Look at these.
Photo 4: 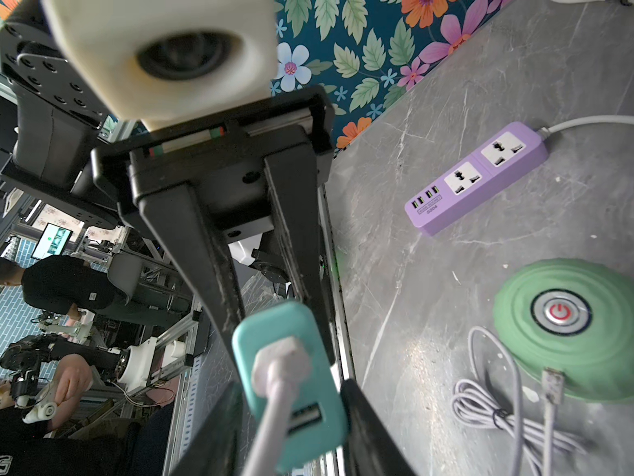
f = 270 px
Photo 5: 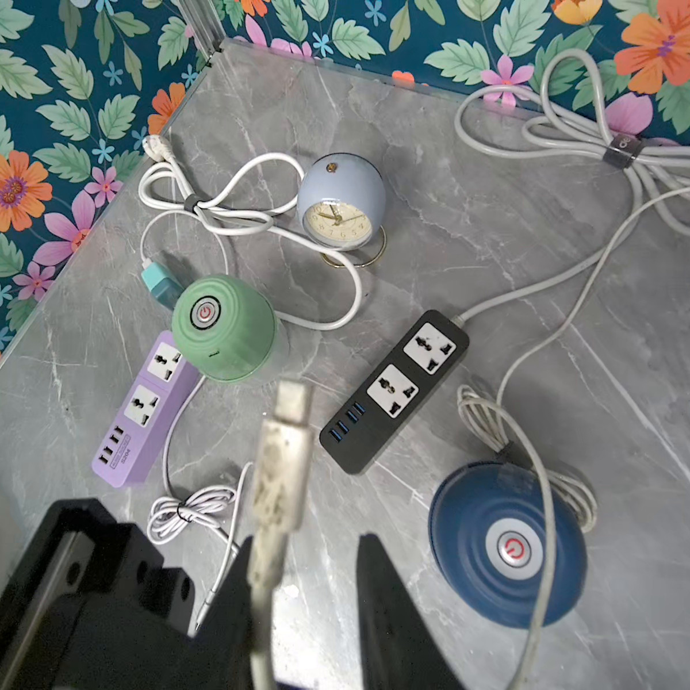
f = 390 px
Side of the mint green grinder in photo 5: left.
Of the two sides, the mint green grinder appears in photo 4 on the right.
